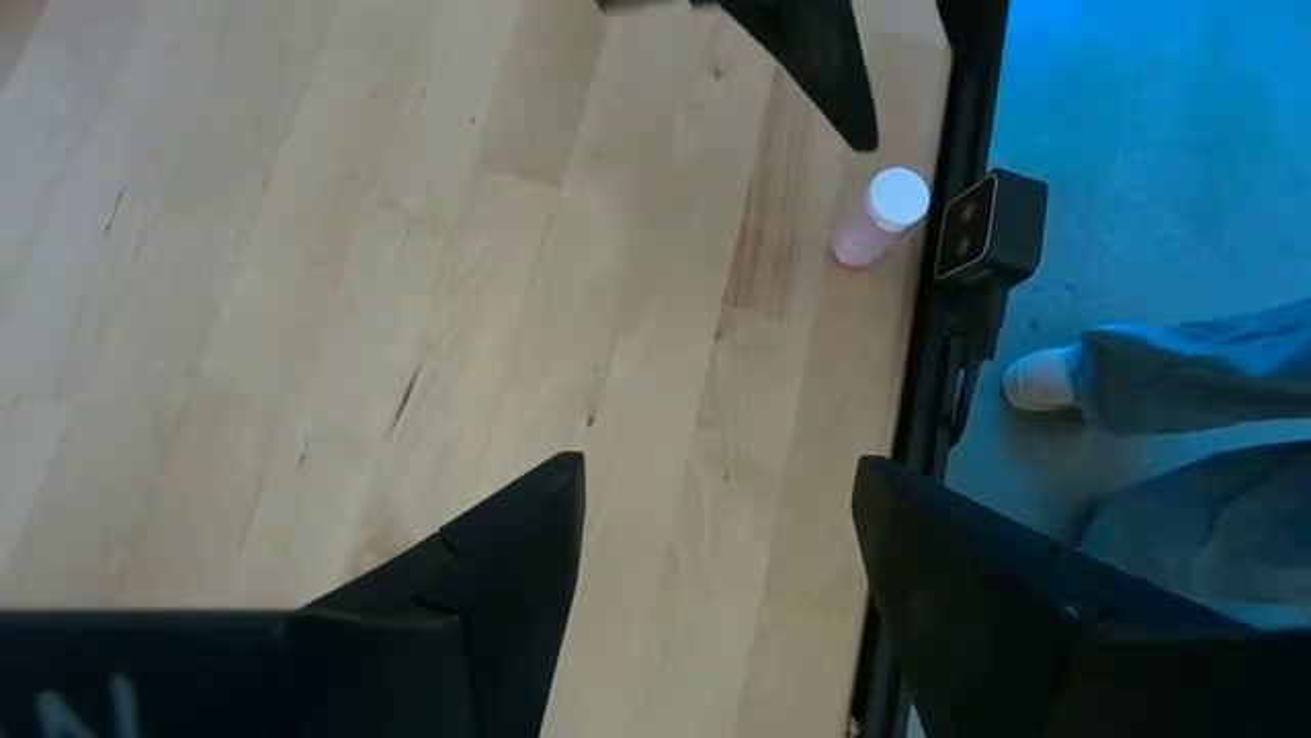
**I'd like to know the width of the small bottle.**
Roughly 23 millimeters

